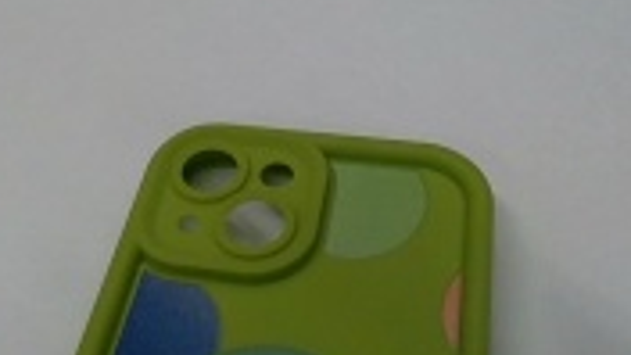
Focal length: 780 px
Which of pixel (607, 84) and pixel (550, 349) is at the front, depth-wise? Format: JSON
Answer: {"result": "pixel (550, 349)"}
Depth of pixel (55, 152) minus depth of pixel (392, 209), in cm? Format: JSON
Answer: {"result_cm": 2.8}
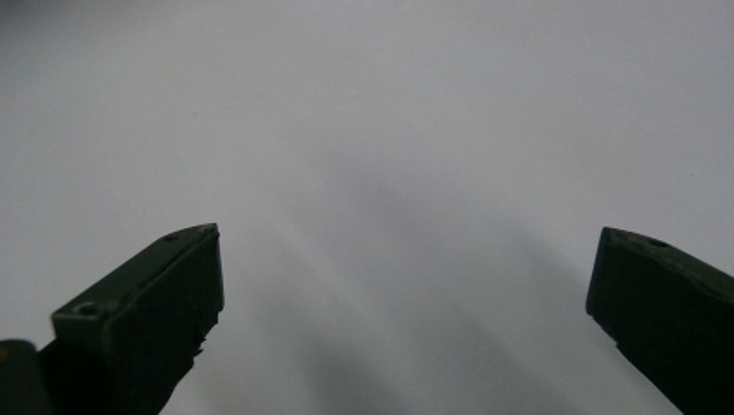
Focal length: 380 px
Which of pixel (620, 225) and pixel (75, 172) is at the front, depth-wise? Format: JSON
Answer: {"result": "pixel (620, 225)"}
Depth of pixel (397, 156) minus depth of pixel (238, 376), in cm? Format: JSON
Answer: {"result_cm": 4.7}
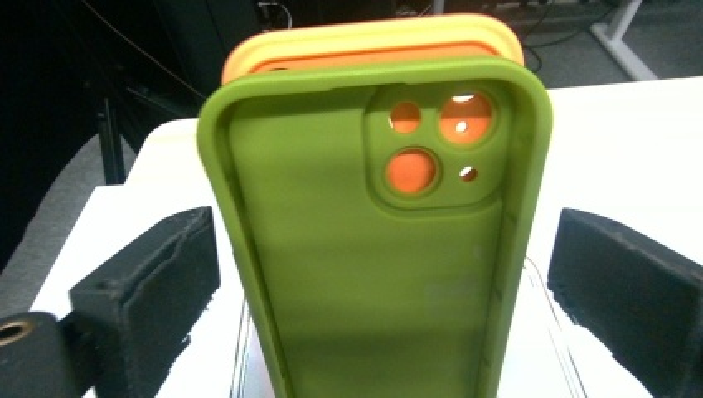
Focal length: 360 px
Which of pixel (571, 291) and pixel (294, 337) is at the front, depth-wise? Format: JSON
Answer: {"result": "pixel (571, 291)"}
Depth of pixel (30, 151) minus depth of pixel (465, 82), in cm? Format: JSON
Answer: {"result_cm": 89.5}
